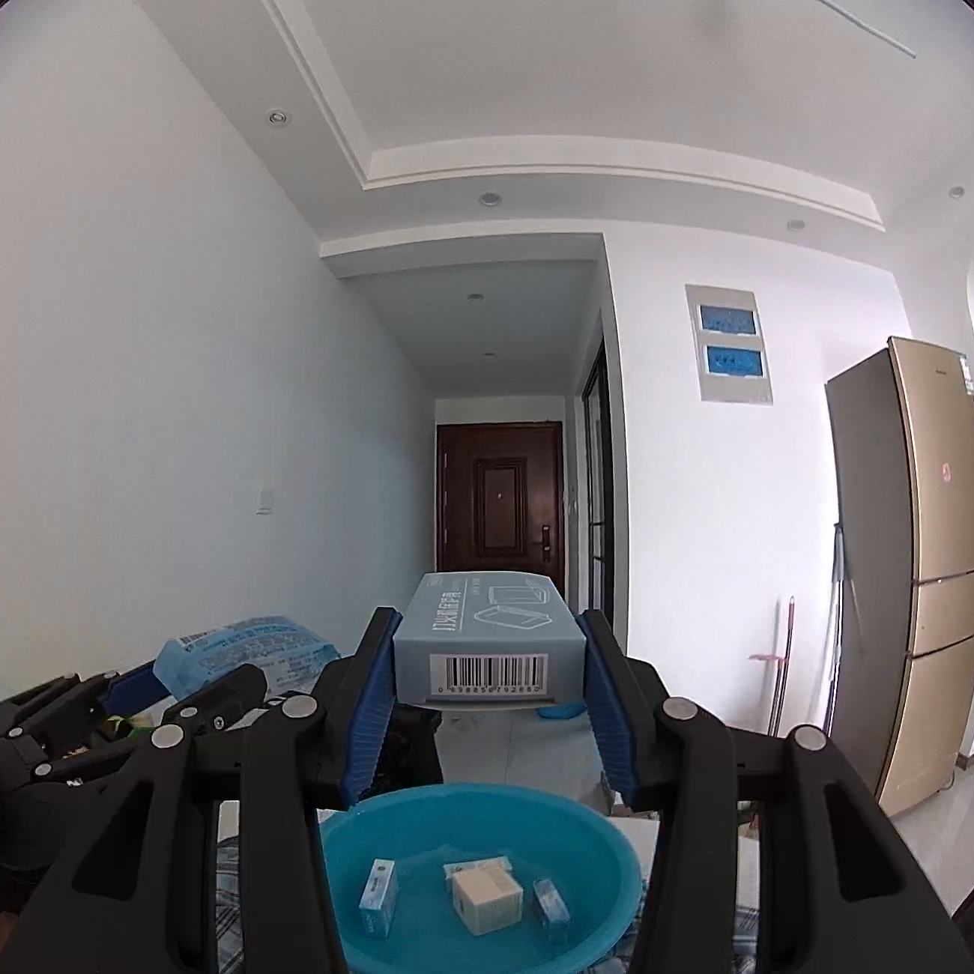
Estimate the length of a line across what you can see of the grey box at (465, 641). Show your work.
True size ≈ 4.3 cm
Opposite edges: (394, 643), (584, 638)
Size in the image = √((584 - 394)² + (643 - 638)²) = 190 px
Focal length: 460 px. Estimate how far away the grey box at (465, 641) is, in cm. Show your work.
Distance = focal length · true size / size in the image = 460 · 4.3 / 190 = 10.4 cm
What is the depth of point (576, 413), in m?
3.517
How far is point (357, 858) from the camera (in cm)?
39.6
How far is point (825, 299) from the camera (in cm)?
152.3
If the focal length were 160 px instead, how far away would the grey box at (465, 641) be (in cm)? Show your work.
Distance = focal length · true size / size in the image = 160 · 4.3 / 190 = 3.6 cm
